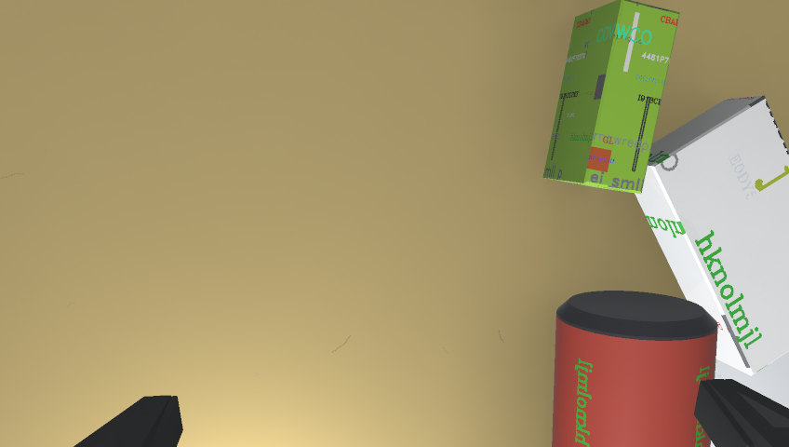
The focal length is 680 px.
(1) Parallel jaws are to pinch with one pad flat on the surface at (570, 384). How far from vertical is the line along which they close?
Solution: 77 deg.
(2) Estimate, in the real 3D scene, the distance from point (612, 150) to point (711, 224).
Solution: 0.05 m.
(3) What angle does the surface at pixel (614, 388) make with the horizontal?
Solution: 41 deg.
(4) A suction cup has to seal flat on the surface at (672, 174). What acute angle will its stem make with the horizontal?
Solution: 90 deg.
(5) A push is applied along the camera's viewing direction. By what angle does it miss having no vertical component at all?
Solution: 78 deg.
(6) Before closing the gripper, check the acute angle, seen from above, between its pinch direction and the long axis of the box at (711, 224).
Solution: 62 deg.
